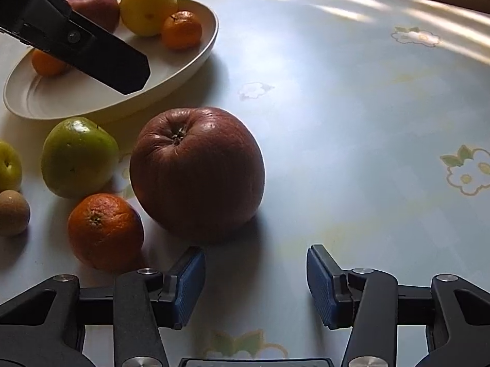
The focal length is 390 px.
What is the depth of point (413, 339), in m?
0.136
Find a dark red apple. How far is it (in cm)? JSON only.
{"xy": [197, 169], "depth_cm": 15.8}
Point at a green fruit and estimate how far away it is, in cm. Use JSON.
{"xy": [80, 155], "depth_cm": 19.8}
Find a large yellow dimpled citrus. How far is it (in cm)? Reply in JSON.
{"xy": [149, 0], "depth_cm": 31.4}
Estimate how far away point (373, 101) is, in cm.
25.7
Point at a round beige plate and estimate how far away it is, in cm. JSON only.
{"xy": [34, 98], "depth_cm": 29.9}
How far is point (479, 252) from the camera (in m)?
0.168
